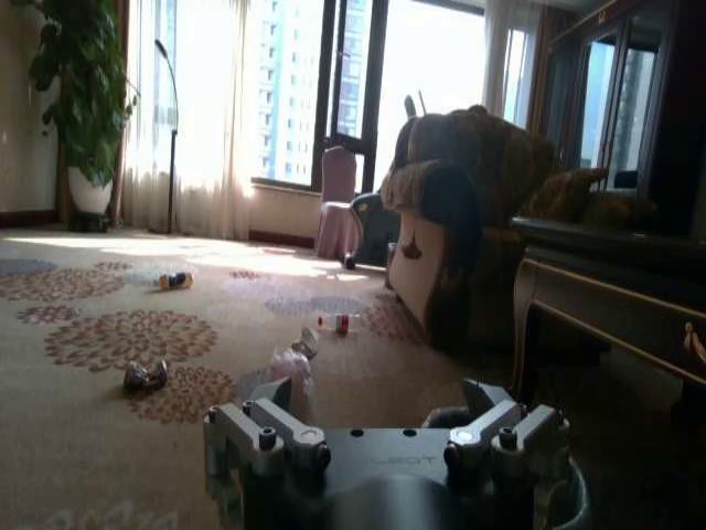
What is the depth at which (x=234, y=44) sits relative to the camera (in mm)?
3760

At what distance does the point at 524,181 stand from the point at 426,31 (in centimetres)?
256.5

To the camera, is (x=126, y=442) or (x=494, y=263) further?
(x=494, y=263)

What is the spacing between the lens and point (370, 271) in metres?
3.284

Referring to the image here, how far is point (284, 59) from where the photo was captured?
13.108 feet

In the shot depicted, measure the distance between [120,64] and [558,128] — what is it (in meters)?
4.352

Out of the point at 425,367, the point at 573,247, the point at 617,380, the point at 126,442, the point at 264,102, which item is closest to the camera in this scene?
the point at 126,442

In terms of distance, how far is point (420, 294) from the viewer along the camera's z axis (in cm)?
182.1

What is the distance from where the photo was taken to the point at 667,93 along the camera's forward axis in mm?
2555

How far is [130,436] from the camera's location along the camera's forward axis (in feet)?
2.821

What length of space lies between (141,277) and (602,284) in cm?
221.8

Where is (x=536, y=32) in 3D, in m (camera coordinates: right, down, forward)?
(2.011, -2.030, 4.013)

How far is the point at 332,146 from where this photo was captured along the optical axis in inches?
163.85

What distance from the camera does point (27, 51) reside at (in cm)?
299.0

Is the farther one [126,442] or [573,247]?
[573,247]

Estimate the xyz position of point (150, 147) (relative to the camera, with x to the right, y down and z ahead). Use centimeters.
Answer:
(-216.9, -99.7, 375.7)

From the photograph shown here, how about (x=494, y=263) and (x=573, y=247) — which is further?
(x=494, y=263)

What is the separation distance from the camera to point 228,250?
10.816 feet

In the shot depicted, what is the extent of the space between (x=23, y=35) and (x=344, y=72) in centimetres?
283.0

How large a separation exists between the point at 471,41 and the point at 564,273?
3.798 m

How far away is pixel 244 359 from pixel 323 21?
3.566m

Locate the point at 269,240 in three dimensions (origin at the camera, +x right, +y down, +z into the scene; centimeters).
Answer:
(-98.3, -28.5, 404.7)

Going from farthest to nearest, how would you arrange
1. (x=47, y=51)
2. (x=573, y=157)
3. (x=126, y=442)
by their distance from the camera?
(x=573, y=157)
(x=47, y=51)
(x=126, y=442)
